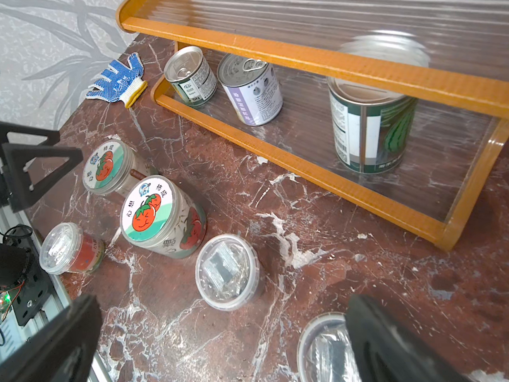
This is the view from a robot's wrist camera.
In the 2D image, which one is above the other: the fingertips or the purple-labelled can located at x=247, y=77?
The purple-labelled can located at x=247, y=77.
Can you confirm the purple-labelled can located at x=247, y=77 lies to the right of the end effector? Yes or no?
Yes.
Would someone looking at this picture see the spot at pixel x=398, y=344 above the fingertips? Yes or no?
No.
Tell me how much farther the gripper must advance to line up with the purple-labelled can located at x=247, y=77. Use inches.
11.2 in.
